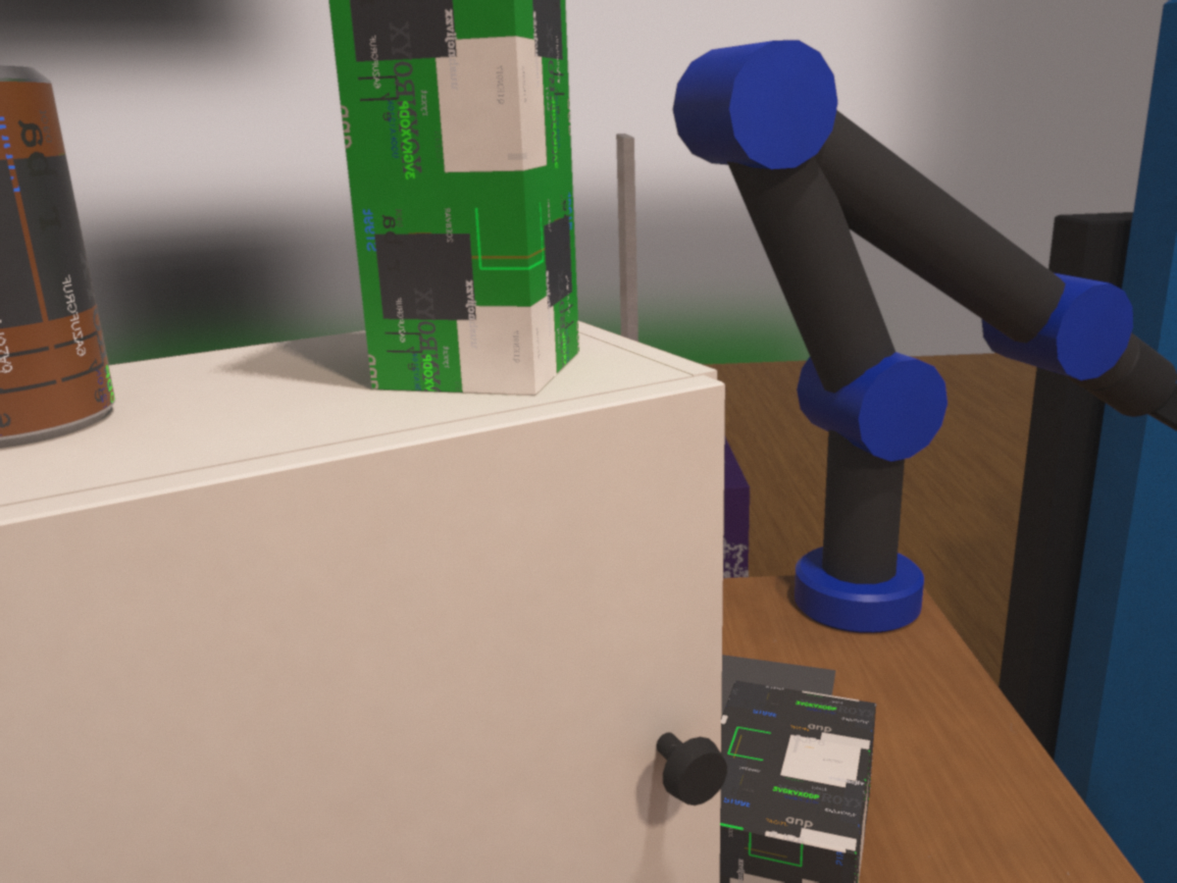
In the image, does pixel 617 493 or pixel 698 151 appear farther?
pixel 698 151

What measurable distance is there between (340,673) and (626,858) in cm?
17.0

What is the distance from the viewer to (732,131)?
0.626 metres

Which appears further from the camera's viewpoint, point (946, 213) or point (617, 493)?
point (946, 213)

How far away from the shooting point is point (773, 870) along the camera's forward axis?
19.37 inches

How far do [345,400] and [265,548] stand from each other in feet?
0.268

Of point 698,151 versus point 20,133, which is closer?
point 20,133

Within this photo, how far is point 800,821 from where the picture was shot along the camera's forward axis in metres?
0.494

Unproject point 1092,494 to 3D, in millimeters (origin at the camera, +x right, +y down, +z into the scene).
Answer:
(821, 87, 1580)

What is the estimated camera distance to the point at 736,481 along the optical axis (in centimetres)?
245.3

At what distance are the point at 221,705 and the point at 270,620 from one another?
3.2 cm

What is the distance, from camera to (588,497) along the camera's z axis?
1.186 ft

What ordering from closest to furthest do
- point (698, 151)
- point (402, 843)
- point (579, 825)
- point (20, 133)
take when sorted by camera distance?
point (20, 133)
point (402, 843)
point (579, 825)
point (698, 151)

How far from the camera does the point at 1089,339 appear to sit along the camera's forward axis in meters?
0.798

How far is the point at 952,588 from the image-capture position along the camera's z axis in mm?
2720

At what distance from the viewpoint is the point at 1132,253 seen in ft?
4.578

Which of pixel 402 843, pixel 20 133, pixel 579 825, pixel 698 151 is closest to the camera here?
pixel 20 133

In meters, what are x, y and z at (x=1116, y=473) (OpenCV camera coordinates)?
(0.795, 0.048, 1.459)

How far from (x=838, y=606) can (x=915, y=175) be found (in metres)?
0.341

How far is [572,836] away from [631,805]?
2.9 centimetres

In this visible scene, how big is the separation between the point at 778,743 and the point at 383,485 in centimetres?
33.3

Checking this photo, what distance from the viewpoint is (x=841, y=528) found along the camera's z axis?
792mm

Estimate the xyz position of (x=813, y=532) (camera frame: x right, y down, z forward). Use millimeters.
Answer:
(721, 290, 3104)
